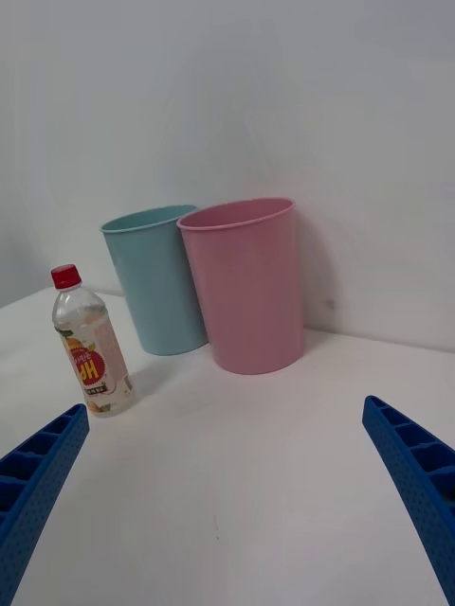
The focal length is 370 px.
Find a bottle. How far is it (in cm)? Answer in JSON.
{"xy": [84, 325], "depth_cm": 45.7}
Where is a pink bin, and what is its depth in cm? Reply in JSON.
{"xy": [245, 270], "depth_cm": 46.9}
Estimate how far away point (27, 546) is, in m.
0.095
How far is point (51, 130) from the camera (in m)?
0.827
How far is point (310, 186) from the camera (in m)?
0.525
